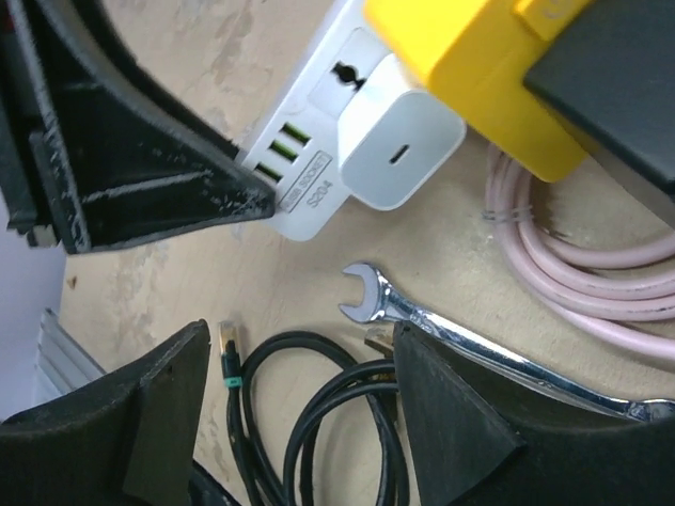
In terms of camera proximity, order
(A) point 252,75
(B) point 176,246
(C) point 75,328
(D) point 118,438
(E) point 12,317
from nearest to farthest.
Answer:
(D) point 118,438 → (A) point 252,75 → (B) point 176,246 → (C) point 75,328 → (E) point 12,317

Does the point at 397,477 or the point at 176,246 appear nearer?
the point at 397,477

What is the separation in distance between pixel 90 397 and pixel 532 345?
0.166 meters

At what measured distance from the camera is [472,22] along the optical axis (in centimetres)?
10.3

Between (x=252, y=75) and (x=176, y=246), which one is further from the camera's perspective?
(x=176, y=246)

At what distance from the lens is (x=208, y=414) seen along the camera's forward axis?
336mm

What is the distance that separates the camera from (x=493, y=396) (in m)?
0.089

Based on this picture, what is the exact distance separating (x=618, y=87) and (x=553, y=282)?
0.100m

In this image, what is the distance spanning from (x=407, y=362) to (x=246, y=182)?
0.105 meters

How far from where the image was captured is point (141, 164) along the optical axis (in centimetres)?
17.7

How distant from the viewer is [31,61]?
0.458 feet

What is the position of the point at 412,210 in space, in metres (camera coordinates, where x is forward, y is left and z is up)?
(0.234, -0.037, 0.021)

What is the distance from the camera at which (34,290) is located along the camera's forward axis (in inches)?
22.32

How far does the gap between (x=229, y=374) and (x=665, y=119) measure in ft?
0.878

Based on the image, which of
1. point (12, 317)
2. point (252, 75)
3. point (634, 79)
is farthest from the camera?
point (12, 317)

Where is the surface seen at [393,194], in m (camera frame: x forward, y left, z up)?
(0.173, -0.020, 0.021)

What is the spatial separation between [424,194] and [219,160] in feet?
0.332

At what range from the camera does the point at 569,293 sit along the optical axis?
0.572 feet

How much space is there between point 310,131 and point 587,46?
112mm

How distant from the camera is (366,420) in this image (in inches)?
9.52

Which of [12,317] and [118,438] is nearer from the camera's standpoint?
[118,438]

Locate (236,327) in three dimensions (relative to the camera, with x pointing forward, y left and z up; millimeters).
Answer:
(319, 71, -52)

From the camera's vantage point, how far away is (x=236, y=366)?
29.8 cm
